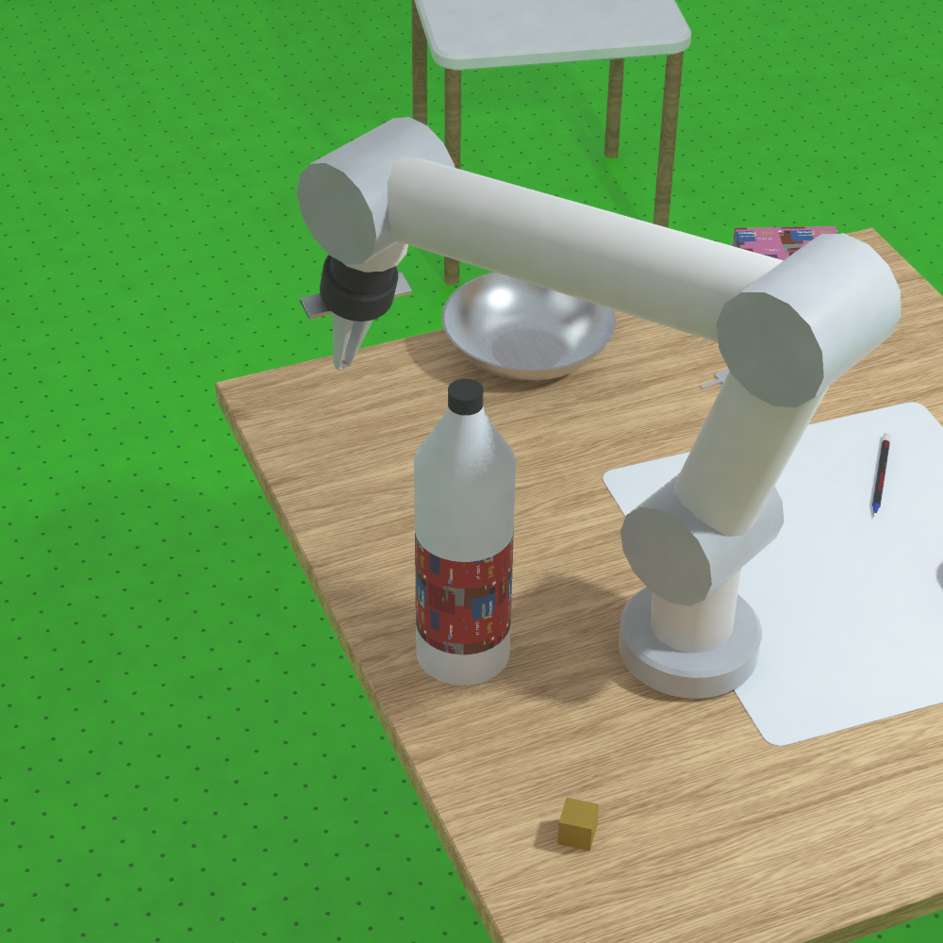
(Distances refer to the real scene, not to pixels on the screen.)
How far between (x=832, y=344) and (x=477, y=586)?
41.7cm

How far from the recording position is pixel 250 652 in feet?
9.34

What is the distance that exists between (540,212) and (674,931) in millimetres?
605

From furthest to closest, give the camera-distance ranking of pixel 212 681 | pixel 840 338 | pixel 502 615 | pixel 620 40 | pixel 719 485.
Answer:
pixel 620 40 → pixel 212 681 → pixel 502 615 → pixel 719 485 → pixel 840 338

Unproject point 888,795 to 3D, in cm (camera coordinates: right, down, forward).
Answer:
(36.5, 28.3, 173.0)

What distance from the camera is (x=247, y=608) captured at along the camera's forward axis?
2.92m

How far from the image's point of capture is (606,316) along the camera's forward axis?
7.229 feet

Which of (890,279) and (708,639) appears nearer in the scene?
(890,279)

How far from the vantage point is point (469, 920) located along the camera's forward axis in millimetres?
2492

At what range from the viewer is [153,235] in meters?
3.67

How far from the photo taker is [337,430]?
82.98 inches

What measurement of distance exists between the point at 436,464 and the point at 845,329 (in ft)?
1.23

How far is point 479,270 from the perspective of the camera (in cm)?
359.1

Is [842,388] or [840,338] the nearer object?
[840,338]

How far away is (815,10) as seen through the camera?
172.12 inches

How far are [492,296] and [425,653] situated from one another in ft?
1.87

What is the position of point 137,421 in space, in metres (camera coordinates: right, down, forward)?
(-0.548, -0.081, 3.247)
